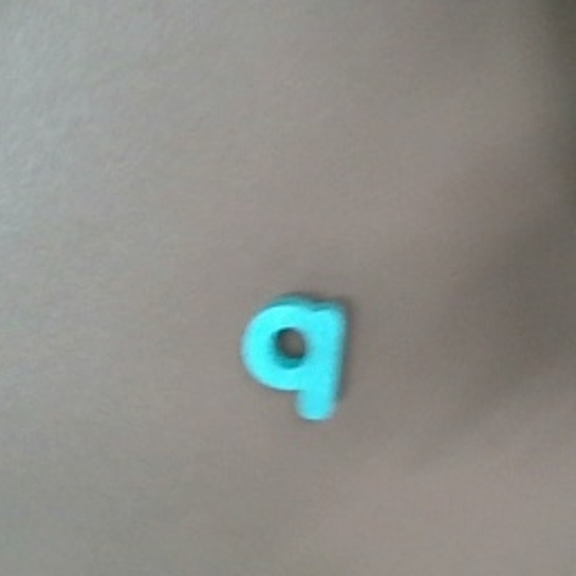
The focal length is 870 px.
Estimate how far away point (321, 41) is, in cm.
20.6
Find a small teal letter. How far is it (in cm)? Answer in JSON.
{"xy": [292, 348], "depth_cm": 23.5}
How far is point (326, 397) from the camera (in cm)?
23.3
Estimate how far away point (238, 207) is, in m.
0.221
